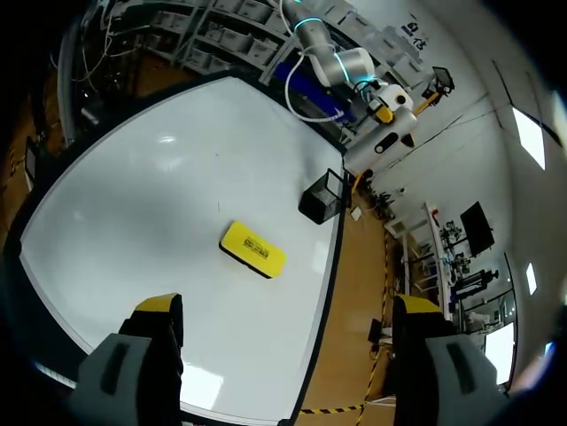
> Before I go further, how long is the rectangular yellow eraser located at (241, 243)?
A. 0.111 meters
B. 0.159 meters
A. 0.111 meters
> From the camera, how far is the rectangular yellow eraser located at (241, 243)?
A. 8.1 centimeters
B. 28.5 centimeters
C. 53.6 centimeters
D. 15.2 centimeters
B. 28.5 centimeters
